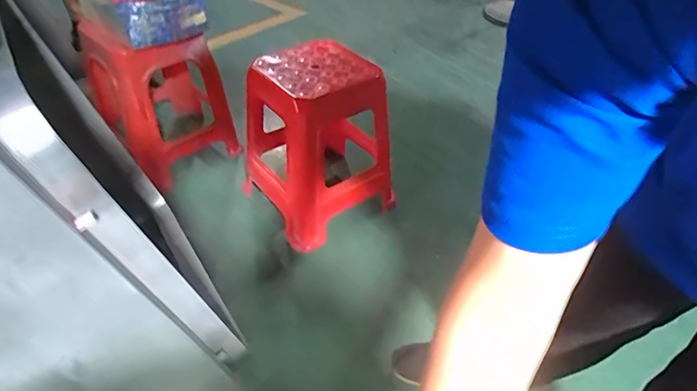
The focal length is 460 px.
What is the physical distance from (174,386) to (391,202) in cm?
109.9

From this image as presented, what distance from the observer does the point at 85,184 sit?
303 millimetres

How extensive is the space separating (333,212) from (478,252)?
1.017 m

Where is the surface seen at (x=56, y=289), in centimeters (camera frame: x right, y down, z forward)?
(-19.5, 6.3, 30.7)

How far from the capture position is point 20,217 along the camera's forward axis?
268mm

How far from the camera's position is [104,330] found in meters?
0.349

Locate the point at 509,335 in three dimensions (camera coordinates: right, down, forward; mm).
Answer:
(105, 92, 301)

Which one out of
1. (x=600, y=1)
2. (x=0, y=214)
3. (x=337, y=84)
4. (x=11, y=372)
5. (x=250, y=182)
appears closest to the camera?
(x=600, y=1)

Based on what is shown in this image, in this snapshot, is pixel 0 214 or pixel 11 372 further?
pixel 11 372

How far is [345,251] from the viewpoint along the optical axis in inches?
51.38

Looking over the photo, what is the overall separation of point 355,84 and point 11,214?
1.029 meters

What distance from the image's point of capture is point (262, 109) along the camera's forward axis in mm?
1411

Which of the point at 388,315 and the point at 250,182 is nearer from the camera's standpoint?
the point at 388,315

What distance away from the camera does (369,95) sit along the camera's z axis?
1270mm

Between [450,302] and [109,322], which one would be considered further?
[109,322]

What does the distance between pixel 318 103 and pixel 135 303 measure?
863 mm

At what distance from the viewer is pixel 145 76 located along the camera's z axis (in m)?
1.288

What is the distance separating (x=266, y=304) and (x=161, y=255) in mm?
817

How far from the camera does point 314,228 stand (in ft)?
4.261

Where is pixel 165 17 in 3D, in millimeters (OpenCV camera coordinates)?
(-494, -482, 1242)

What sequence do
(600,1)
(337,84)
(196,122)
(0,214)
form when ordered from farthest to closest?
(196,122) > (337,84) > (0,214) > (600,1)

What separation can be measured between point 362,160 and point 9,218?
4.894 feet

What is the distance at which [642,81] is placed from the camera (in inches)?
7.79
